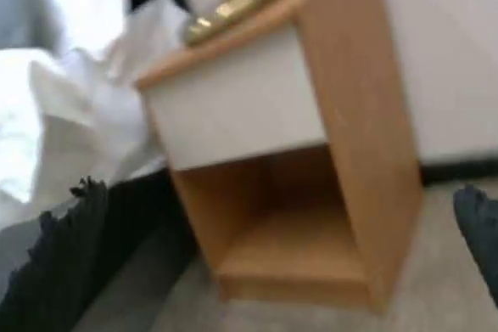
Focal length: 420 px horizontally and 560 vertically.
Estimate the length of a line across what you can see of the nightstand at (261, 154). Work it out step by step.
Physical span ≈ 50.8 cm
Edges: (172, 175), (409, 120)
Span in the image = √((409 − 172)² + (175 − 120)²) = 243 px
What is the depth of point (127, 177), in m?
0.880
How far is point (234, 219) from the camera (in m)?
1.020
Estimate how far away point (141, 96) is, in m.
0.843
